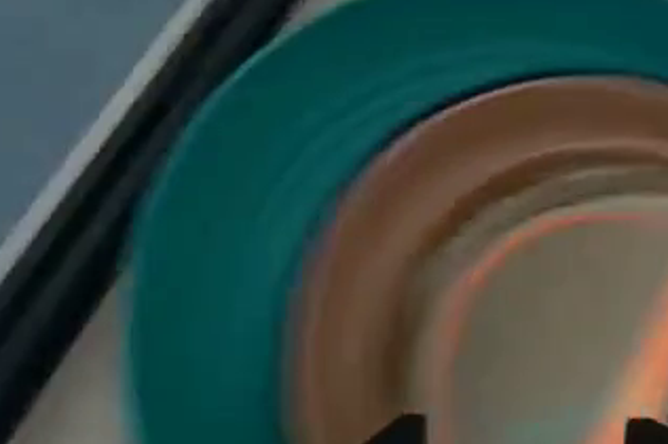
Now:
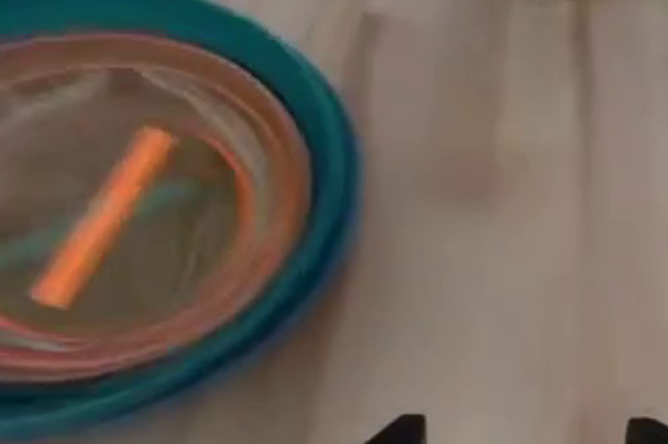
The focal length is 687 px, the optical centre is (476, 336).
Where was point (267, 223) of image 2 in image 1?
out of view
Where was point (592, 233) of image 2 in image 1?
out of view
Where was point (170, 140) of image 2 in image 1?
out of view
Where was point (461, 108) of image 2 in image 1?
out of view
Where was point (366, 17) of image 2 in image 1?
out of view
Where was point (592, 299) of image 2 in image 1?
out of view
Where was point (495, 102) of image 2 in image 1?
out of view
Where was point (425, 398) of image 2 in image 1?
out of view
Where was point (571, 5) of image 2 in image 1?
out of view
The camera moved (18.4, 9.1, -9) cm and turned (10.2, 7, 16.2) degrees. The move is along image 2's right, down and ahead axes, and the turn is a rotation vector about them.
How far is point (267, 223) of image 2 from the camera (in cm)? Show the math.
Same point in image 1: out of view, so can't triangulate
Depth ≈ 28.3 cm
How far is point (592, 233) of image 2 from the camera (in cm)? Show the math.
Same point in image 1: out of view, so can't triangulate
Depth ≈ 34.7 cm
